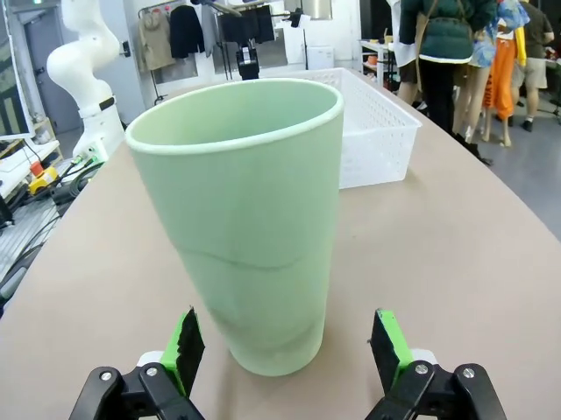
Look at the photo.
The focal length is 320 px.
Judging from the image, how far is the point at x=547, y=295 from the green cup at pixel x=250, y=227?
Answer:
Around 26.4 cm.
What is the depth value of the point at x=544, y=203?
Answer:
Around 160.6 cm.
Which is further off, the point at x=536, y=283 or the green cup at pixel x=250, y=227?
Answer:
The point at x=536, y=283.
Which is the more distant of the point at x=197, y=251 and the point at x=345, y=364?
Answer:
The point at x=345, y=364.
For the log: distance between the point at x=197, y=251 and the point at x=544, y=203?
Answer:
Around 231.2 cm.
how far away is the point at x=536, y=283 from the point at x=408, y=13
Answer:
Around 186.5 cm.
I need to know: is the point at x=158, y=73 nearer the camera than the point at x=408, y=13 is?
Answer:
Nope.
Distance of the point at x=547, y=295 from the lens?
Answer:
Around 20.0 cm.
